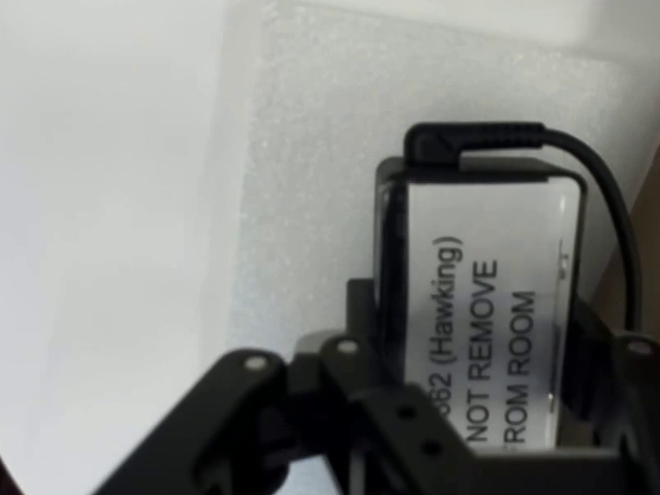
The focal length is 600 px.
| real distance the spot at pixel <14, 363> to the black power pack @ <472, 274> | 16.6 cm |
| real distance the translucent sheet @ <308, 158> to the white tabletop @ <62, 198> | 7.9 cm |
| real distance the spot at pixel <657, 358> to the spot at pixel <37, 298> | 18.7 cm |
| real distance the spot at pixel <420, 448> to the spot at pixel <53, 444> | 19.3 cm |
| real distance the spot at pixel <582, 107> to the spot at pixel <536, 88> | 1.6 cm |
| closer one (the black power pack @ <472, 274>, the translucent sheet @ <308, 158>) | the black power pack |
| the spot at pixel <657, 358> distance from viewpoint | 12.0 cm |
